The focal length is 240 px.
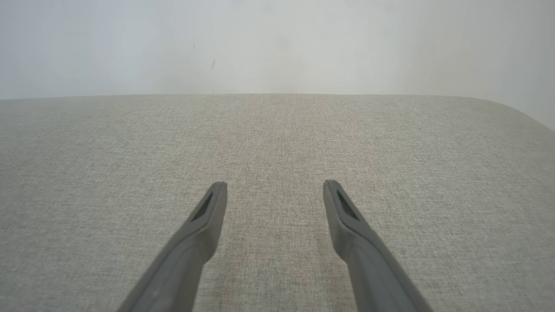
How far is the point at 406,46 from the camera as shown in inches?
18.40

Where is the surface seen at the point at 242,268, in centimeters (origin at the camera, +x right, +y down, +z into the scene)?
(-1.8, 5.9, 12.1)

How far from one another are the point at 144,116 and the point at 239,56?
281 millimetres

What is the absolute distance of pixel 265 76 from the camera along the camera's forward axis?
511 millimetres

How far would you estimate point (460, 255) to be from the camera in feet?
0.406

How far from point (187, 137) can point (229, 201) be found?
0.317 feet

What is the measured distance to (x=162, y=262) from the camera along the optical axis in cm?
6.7

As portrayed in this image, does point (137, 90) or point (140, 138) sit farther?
point (137, 90)

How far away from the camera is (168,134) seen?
23.1 centimetres

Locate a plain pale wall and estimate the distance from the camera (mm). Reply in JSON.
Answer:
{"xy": [283, 35], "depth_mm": 472}

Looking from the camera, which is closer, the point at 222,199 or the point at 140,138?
the point at 222,199

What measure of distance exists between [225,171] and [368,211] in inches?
4.17

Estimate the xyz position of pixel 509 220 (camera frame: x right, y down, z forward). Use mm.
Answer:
(151, 42, 143)

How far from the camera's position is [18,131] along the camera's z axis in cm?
24.3

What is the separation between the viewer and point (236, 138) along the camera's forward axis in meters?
0.223

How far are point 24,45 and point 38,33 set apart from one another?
0.050 m

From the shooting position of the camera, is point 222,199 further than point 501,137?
No

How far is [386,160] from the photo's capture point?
19.5 centimetres
